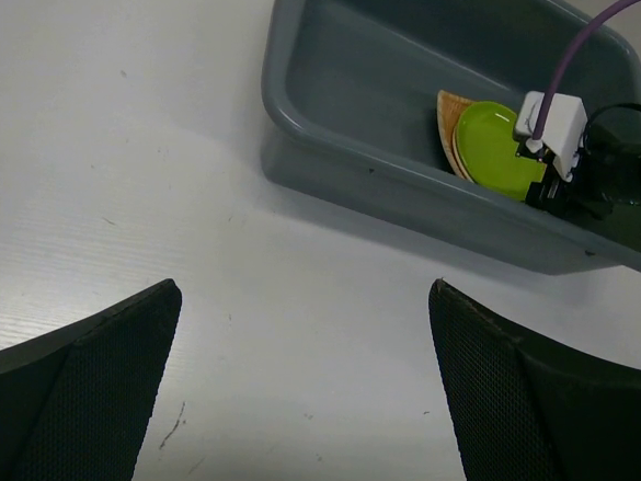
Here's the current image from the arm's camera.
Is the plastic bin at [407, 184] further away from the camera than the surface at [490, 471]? yes
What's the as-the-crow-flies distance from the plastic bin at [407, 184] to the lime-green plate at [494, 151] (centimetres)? 26.6 centimetres
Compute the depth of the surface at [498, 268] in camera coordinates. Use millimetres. 568 millimetres
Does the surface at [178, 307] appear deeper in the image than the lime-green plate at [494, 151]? no
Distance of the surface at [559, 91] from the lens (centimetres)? 67.9 centimetres
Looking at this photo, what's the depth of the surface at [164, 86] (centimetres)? 46.2 centimetres
